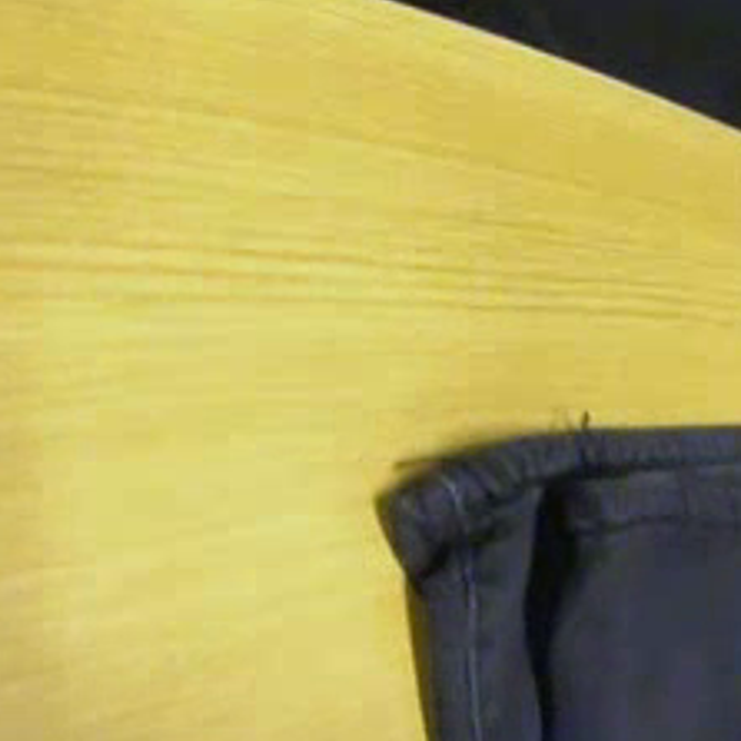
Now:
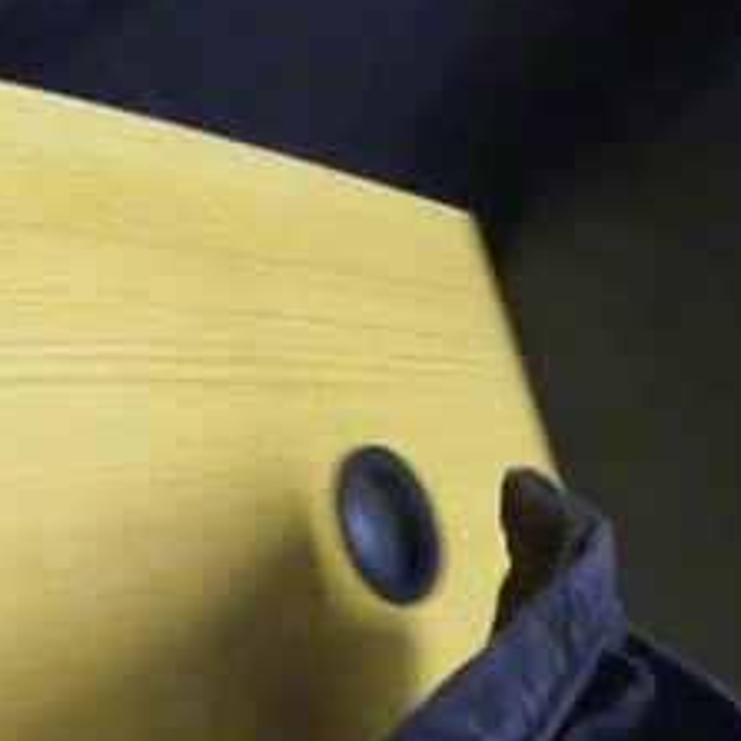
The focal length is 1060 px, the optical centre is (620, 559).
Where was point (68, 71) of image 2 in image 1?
[501, 21]
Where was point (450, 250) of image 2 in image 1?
out of view
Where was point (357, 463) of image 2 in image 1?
out of view
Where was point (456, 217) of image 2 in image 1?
out of view
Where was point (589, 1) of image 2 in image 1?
out of view
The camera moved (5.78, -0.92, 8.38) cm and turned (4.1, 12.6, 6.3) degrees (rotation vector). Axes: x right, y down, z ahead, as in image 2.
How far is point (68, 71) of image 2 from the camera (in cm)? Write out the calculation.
In image 1: (501, 21)
Lens distortion: too large to triangulate
Depth ≈ 46.6 cm
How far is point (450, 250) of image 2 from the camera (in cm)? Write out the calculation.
In image 1: out of view, so can't triangulate
Depth ≈ 43.2 cm
